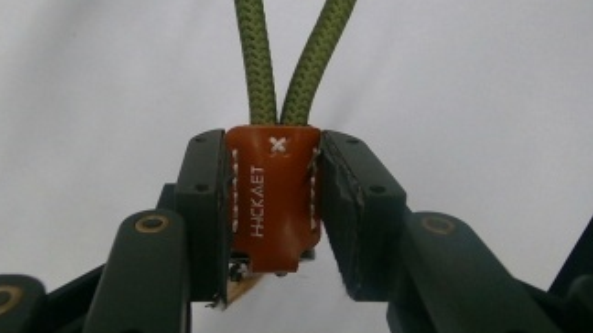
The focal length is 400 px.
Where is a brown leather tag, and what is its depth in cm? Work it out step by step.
Pixel: (271, 150)
Endpoints: (272, 127), (272, 271)
Span in the image = 271 - 127 = 144 px
Real span ≈ 3.5 cm
Distance from the camera = focal length · real span / span in the image = 400 · 3.5 / 144 = 9.7 cm
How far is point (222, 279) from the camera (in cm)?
8.2
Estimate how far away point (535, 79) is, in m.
0.212
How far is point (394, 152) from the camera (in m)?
0.204
